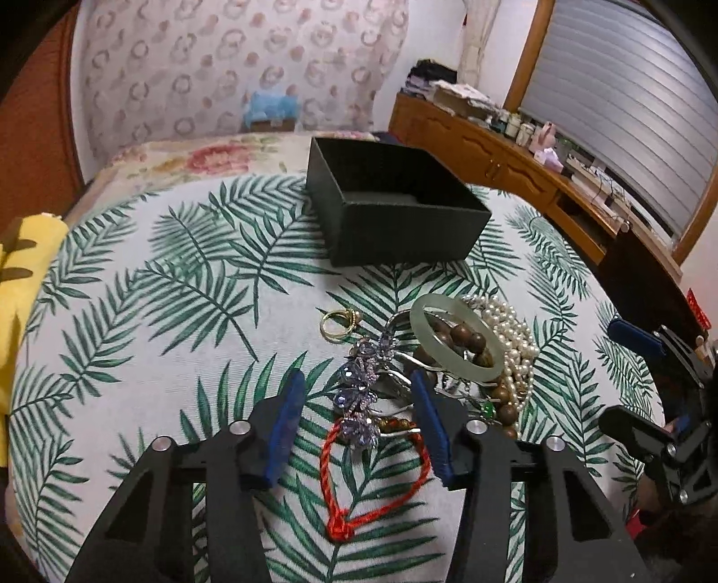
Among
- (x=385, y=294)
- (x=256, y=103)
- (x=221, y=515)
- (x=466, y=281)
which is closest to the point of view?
(x=221, y=515)

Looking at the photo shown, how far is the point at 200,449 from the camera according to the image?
0.212ft

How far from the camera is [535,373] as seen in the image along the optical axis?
177 millimetres

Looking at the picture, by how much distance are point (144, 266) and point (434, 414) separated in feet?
0.718

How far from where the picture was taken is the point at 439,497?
0.364ft

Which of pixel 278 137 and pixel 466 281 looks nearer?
pixel 466 281

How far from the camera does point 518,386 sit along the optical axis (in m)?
0.156

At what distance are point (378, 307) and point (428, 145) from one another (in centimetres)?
187.8

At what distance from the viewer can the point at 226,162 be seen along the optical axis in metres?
0.884

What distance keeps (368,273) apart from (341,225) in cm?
4.8

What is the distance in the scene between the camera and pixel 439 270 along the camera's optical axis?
22.7 cm

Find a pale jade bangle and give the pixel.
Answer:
[453, 337]

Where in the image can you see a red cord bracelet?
(373, 475)

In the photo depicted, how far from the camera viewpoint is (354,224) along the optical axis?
0.173m

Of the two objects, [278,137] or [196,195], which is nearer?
[196,195]

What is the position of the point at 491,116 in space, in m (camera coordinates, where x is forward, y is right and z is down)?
(1.394, 0.866, -1.164)

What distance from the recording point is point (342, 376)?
14.5 cm

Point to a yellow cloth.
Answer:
(22, 278)

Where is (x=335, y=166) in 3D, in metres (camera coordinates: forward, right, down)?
(0.257, -0.024, -0.125)

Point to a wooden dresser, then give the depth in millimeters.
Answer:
(517,166), 1155 millimeters

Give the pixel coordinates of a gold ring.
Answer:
(338, 322)

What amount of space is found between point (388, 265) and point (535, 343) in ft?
0.468

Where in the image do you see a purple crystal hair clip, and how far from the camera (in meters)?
[359,395], 0.130 meters
